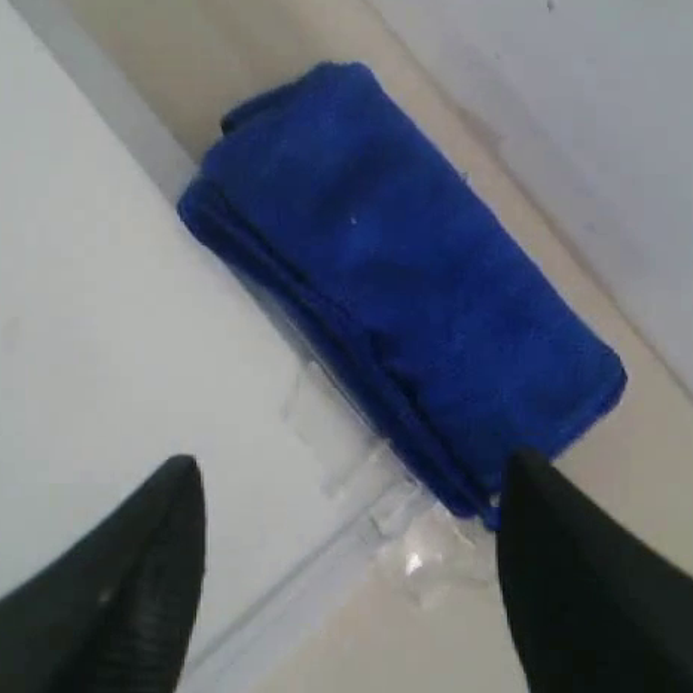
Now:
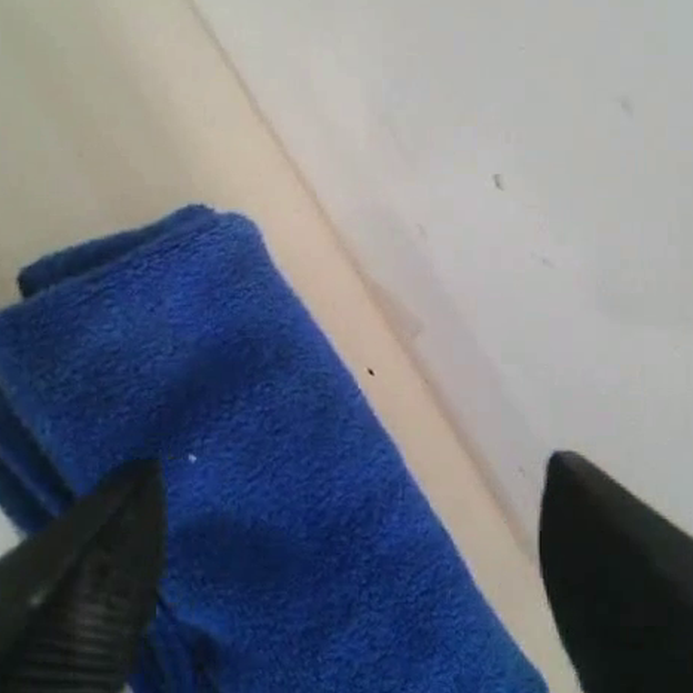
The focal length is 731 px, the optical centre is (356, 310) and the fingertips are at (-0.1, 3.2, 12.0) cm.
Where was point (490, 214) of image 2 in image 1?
[546, 29]
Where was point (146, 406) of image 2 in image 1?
[317, 193]
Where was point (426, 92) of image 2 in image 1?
out of view
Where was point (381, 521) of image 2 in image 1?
[484, 252]
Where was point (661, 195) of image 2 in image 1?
out of view
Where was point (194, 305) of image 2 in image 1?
[337, 127]
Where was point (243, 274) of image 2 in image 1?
[367, 103]
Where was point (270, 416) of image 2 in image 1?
[399, 194]
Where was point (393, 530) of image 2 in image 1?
[493, 256]
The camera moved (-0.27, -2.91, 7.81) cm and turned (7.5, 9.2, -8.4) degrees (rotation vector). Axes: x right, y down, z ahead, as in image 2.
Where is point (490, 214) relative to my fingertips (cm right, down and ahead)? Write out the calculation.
Same point in image 1: (546, 29)
Lens distortion: small
Without the rotation = (546, 29) rotated by (-7.5, -9.2, 8.4) degrees = (450, 161)
Shift in y = 161 - 214 = -53 px
Pixels from centre = 161 - 310 = -149 px
Depth = (focal length * move down - pixels from centre * move ahead) / shift = (731 * (-2.91) - (-149) * 7.81) / (-53) = (-2127.21 - (-1163.69)) / (-53) = -963.52 / (-53) = 18.2 cm
Right of the camera = (x - centre x) * depth / focal length = (490 - 356) * 18.2 / 731 = 3.3 cm
Down from the camera = (y - centre y) * depth / focal length = (214 - 310) * 18.2 / 731 = -2.4 cm
Offset = (right, down, depth) - fingertips = (3.3, -2.4, 18.2) - (-0.1, 3.2, 12.0) = (3.4, -5.6, 6.2) cm
Between the fingers? no
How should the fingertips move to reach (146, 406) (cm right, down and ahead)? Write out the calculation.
Same point in image 1: (317, 193)
Lens distortion: small
Without the rotation = (317, 193) rotated by (-7.5, -9.2, 8.4) degrees = (210, 275)
Shift in y = 275 - 406 = -131 px
Pixels from centre = 275 - 310 = -35 px
Depth = (focal length * move down - pixels from centre * move ahead) / shift = (731 * (-2.91) - (-35) * 7.81) / (-131) = (-2127.21 - (-273.35)) / (-131) = -1853.86 / (-131) = 14.2 cm
Right of the camera = (x - centre x) * depth / focal length = (146 - 356) * 14.2 / 731 = -4.1 cm
Down from the camera = (y - centre y) * depth / focal length = (406 - 310) * 14.2 / 731 = 1.9 cm
Offset = (right, down, depth) - fingertips = (-4.1, 1.9, 14.2) - (-0.1, 3.2, 12.0) = (-4.0, -1.3, 2.2) cm
Between the fingers? no
